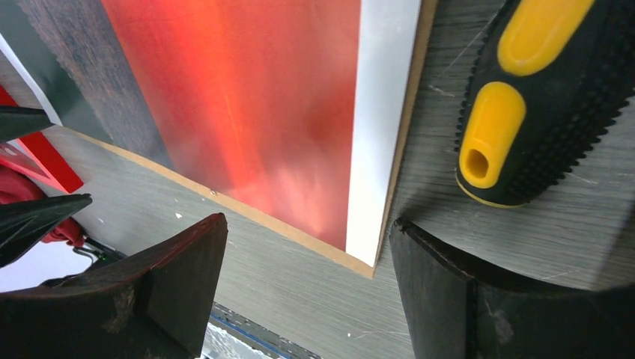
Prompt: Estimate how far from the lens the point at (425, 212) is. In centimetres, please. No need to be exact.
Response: 14

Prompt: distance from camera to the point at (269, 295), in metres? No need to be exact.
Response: 0.31

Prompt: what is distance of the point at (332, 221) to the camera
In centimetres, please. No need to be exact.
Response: 17

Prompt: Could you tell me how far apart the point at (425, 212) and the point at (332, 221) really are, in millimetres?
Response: 51

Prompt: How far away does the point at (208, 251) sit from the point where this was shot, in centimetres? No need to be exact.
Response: 13

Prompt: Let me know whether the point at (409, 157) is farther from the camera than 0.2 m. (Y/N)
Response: N.

